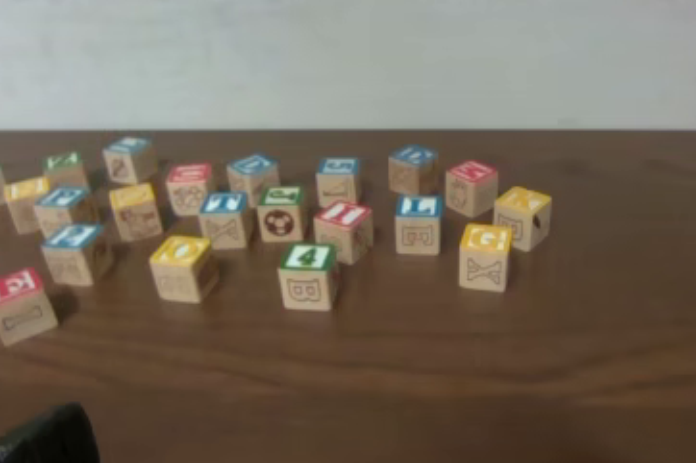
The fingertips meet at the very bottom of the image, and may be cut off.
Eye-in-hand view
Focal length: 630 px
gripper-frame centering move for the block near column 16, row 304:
22.1 cm left and 11.8 cm down.
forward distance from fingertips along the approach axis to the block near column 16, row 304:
23.2 cm.
